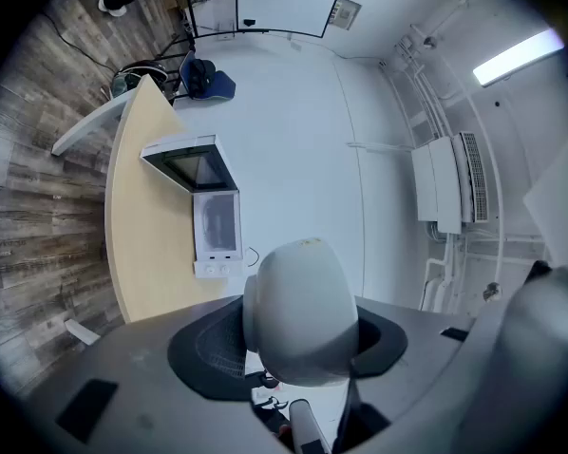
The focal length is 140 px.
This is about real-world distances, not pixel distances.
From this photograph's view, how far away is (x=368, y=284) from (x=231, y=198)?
1.564 metres

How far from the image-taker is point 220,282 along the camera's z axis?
0.988 m

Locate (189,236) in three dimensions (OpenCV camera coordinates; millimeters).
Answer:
(-431, 43, 587)

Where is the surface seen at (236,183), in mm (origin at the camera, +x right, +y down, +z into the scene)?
(-200, -184, 579)

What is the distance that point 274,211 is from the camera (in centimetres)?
120.4

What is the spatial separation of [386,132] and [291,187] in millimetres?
1451

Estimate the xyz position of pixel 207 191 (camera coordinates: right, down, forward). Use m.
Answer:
(-0.350, -0.162, 0.601)

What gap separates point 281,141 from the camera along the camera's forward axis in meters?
1.186

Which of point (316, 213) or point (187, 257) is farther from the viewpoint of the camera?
point (316, 213)

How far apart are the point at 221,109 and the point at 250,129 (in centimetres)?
38.9

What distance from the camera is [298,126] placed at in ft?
3.938

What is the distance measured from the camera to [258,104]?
1138mm

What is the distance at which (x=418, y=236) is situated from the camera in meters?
1.461

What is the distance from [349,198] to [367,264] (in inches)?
27.94

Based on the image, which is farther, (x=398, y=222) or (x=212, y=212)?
(x=398, y=222)

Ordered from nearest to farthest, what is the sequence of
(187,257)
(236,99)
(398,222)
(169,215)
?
(169,215) < (187,257) < (236,99) < (398,222)

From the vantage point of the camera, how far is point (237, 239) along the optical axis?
0.640m

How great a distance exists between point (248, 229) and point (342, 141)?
126.6cm

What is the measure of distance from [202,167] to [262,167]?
83.5 cm

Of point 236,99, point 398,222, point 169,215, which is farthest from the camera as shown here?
point 398,222

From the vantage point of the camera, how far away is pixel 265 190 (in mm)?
1186

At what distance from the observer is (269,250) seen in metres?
1.211
